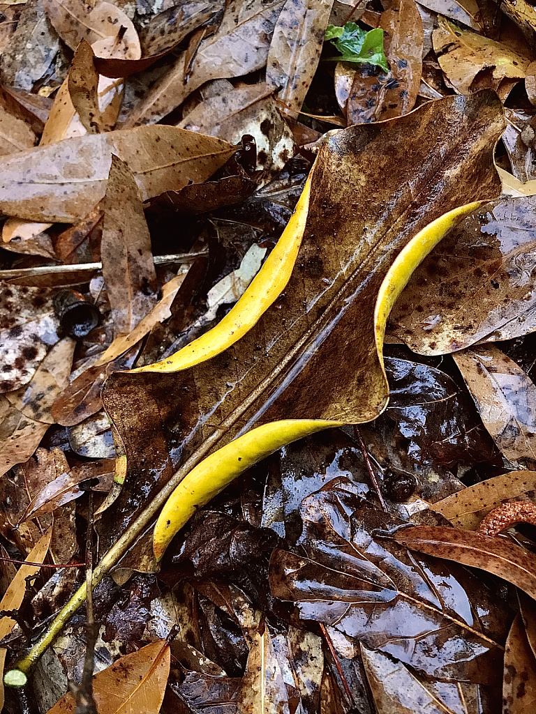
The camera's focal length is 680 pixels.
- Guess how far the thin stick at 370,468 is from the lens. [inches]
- Around 11.8 inches
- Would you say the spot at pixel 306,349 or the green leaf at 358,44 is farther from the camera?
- The green leaf at 358,44
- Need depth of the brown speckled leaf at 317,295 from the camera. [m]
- Around 0.293 meters
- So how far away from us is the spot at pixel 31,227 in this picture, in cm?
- Around 32.8 centimeters
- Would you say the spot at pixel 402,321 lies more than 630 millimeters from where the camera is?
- Nope
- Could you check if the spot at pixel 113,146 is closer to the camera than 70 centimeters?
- Yep
